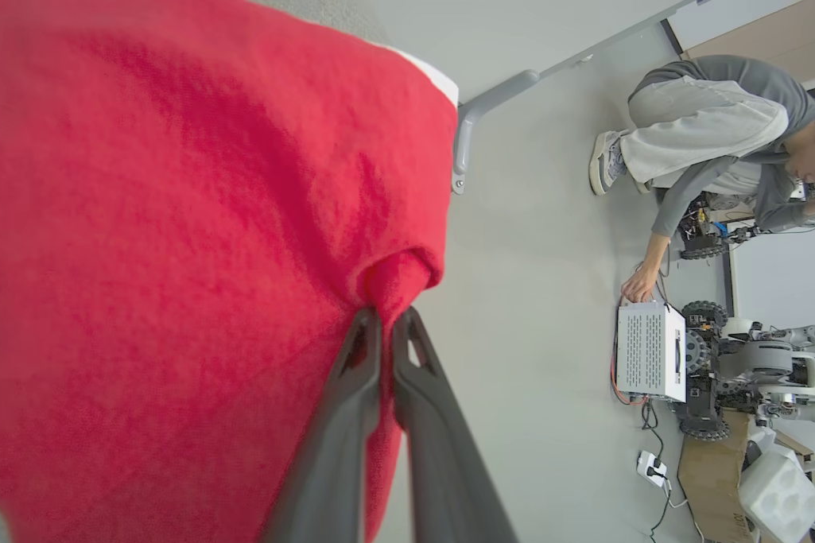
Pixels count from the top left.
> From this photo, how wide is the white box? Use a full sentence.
The width of the white box is 0.9 feet.
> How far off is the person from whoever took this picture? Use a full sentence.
Along the camera's viewing axis, the person is 4.1 feet out.
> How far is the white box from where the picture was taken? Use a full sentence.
The scene depth at the white box is 4.5 feet.
